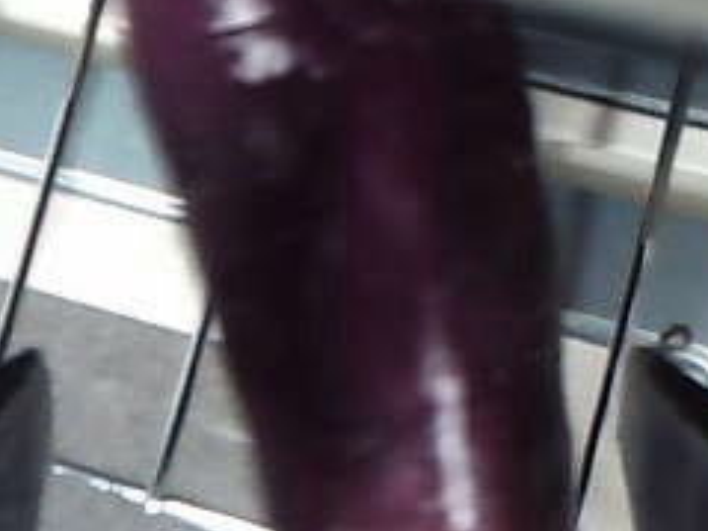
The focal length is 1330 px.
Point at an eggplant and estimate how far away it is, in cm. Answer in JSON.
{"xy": [339, 108], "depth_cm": 11.7}
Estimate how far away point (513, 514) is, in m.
0.118
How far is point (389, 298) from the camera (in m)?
0.117
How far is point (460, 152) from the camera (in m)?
0.118
